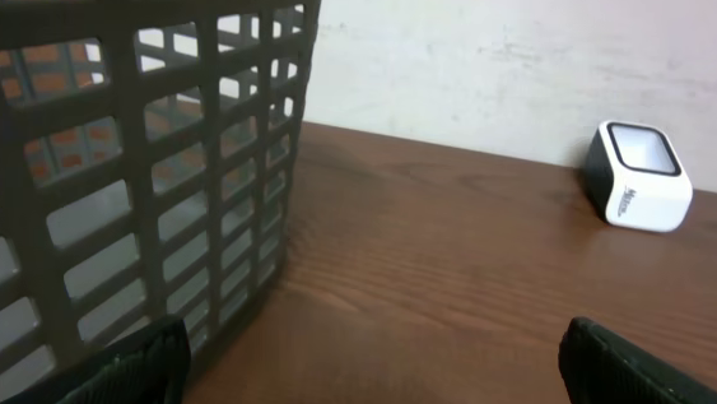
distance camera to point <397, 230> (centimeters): 41.8
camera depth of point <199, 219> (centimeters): 18.0
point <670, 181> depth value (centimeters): 43.5
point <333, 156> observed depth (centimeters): 54.0
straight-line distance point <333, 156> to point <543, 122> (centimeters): 29.6
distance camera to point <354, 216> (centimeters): 43.0
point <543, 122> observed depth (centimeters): 56.5
